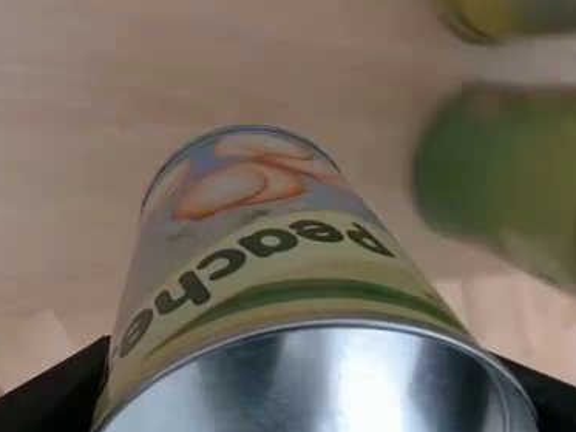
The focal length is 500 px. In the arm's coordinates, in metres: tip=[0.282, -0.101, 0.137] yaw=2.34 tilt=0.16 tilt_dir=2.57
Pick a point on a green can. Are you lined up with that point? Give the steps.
Green can: at (491, 13)
Spot straight below the gripper: (284, 354)
Offset right in the image ≈ 0.092 m
Offset up in the image ≈ 0.082 m
Image right, in the arm's axes = (cos(yaw), sin(yaw)) = (cos(2.34), sin(2.34)) = (-0.696, 0.718)
Image up, in the arm's axes = (-sin(yaw), cos(yaw)) = (-0.718, -0.696)
Move = offset right × image right + offset up × image up = 0.092 × (-0.696, 0.718) + 0.082 × (-0.718, -0.696) = (-0.123, 0.009) m
Target = tip + move = (0.282, -0.101) + (-0.123, 0.009) = (0.159, -0.092) m
Length of the move = √((-0.123)² + 0.009²) = 0.123 m
Lined up (within 0.02 m)? 0.123 ≥ 0.02, so no
